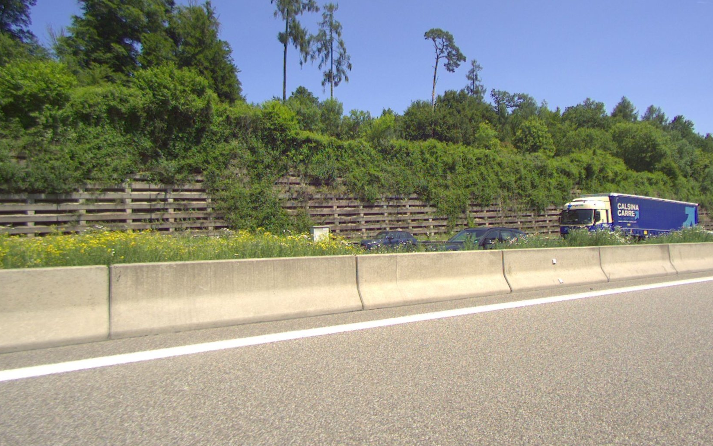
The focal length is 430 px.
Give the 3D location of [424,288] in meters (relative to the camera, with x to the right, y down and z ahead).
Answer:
(1.19, 1.11, 7.52)

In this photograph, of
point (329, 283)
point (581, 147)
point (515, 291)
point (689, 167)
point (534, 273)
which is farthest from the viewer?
point (689, 167)

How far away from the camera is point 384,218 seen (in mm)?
35395

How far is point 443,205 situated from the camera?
39.0 m

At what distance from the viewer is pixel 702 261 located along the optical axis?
44.2 feet

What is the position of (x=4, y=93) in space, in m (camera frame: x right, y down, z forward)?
(-19.46, -6.86, 22.79)

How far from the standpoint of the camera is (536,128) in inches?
2266

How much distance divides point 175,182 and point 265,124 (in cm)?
779

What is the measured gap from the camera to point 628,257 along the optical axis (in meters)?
11.5

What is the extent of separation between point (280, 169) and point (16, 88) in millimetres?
15894

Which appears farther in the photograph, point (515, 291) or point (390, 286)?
point (515, 291)

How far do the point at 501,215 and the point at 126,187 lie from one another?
33.7 m

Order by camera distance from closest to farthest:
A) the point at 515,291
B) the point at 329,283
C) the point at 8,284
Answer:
the point at 8,284 < the point at 329,283 < the point at 515,291

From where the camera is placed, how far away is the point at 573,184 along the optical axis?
51281 mm

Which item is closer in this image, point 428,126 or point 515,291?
point 515,291

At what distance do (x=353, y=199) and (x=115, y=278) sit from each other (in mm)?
29222

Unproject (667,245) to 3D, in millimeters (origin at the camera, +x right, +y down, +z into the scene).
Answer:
(9018, 620, 12651)

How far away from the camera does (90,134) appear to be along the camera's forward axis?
976 inches

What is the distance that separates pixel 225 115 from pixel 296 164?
20.0 feet

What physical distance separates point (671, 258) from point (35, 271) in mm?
14975

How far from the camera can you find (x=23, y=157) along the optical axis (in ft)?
75.4

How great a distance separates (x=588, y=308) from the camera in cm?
712

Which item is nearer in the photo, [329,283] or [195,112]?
[329,283]
